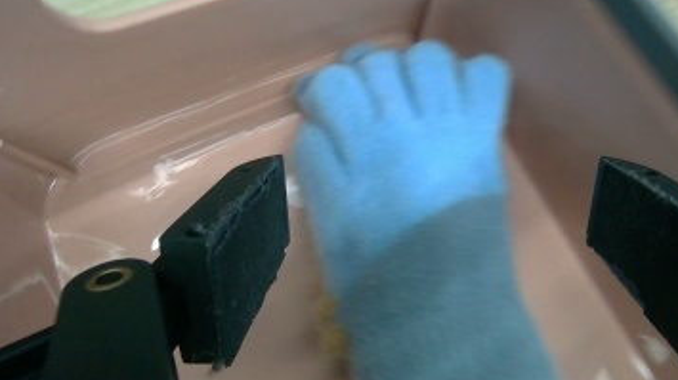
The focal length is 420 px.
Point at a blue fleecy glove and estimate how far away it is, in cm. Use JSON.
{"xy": [402, 167], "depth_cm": 14.6}
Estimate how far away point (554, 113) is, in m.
0.151
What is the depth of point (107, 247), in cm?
15.1
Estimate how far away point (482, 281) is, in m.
0.130
